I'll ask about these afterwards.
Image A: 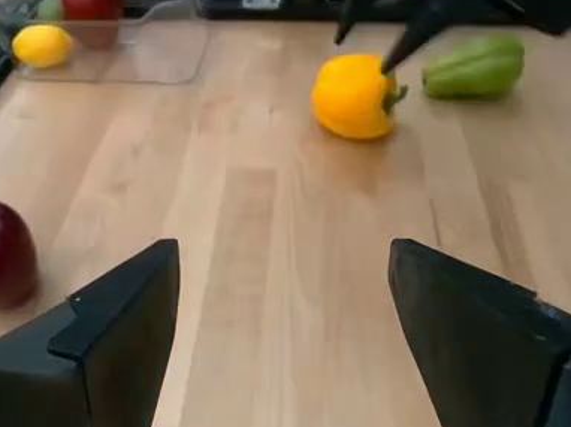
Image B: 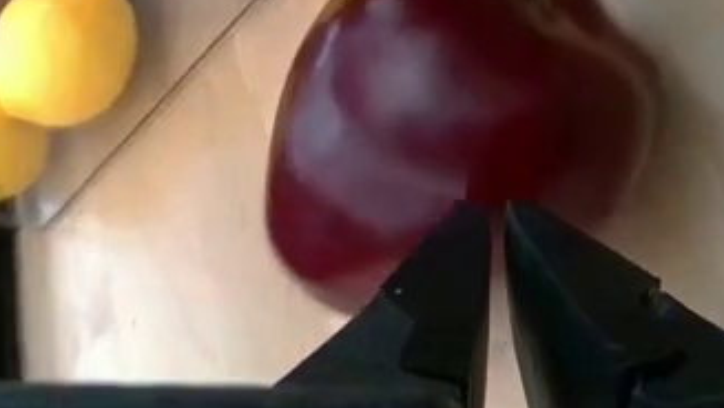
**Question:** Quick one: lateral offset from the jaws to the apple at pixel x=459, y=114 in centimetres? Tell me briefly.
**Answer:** Approximately 0.7 centimeters left.

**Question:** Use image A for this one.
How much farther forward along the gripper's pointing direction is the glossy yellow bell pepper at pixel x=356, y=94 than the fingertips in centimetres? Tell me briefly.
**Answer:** 35.7 centimeters more.

